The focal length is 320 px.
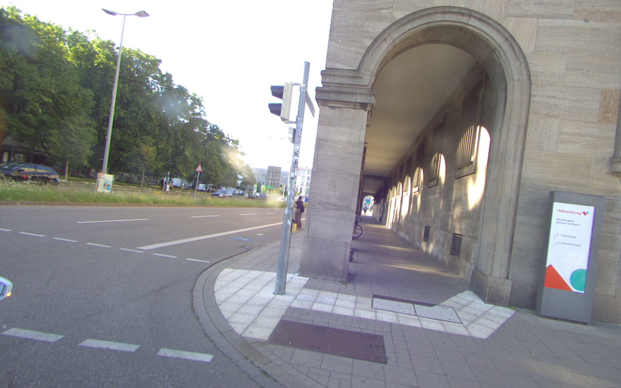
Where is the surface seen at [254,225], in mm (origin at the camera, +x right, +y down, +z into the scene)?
(-2844, 1088, 15727)

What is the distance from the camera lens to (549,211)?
17.7 ft

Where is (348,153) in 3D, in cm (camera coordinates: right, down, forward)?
(68, -88, 590)

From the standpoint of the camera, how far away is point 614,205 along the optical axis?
17.2 ft

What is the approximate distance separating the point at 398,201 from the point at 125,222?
1684 cm

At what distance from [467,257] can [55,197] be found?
533 inches

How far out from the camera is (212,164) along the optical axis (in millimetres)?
58658

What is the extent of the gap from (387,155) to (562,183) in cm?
1775

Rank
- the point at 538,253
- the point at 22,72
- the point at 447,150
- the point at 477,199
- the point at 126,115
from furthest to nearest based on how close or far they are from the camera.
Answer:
the point at 126,115 > the point at 22,72 > the point at 447,150 > the point at 477,199 > the point at 538,253

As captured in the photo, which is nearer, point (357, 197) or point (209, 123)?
point (357, 197)

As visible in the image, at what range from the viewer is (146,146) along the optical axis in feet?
135

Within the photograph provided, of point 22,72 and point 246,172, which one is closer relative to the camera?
point 22,72

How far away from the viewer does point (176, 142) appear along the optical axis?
55564mm

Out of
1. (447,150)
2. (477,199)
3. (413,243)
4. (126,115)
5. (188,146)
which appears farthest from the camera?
(188,146)

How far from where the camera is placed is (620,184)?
523cm

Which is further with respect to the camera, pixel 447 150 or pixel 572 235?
pixel 447 150

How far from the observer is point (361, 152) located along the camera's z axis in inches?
231

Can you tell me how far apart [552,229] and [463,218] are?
276 cm

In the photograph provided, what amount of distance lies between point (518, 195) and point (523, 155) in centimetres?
67

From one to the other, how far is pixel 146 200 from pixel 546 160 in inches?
675

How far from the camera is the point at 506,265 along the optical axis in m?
5.43

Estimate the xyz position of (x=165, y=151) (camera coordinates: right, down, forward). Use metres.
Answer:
(-21.44, -7.23, 46.81)

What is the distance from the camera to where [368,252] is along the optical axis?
10043 millimetres
